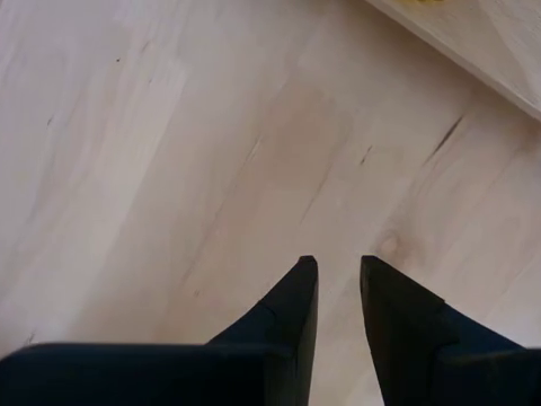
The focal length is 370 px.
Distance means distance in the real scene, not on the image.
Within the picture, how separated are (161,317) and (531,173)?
25.0cm

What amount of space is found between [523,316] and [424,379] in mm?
243

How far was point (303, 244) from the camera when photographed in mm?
225

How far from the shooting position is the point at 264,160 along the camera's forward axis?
21.1cm

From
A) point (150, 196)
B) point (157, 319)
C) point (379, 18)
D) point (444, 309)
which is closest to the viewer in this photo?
point (444, 309)

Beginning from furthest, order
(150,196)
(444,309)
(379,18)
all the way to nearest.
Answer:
(150,196) → (379,18) → (444,309)

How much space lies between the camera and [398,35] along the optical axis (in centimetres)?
19.3

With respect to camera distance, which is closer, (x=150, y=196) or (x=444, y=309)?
(x=444, y=309)

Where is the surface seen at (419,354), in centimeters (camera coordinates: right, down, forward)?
(2.6, 2.6, 6.1)

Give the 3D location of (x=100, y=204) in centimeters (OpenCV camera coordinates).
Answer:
(-9.7, 0.1, 21.8)

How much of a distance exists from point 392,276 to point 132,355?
2.62 inches

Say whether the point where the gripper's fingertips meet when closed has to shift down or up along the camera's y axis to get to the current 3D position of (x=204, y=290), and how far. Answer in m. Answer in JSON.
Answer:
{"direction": "down", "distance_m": 0.035}

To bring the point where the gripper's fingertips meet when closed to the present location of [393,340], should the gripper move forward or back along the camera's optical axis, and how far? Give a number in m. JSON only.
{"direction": "back", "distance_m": 0.034}

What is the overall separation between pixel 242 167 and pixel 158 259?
0.08 m

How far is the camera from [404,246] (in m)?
0.23

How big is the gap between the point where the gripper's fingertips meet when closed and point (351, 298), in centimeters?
13.8

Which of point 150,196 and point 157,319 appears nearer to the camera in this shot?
point 150,196

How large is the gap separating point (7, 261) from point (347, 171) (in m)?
0.21

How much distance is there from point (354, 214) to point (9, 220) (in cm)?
19.9

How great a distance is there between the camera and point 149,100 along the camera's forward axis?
202 mm

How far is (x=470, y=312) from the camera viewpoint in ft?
0.79

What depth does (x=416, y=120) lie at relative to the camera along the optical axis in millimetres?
205

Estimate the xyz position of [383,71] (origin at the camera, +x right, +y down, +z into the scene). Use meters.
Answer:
(0.063, -0.073, 0.198)

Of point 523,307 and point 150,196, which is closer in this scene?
point 150,196

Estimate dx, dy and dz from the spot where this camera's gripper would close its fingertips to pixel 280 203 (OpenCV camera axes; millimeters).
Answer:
(-14, -20, 110)

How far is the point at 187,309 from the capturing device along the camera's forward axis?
9.29 inches

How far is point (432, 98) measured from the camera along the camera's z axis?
0.662 feet
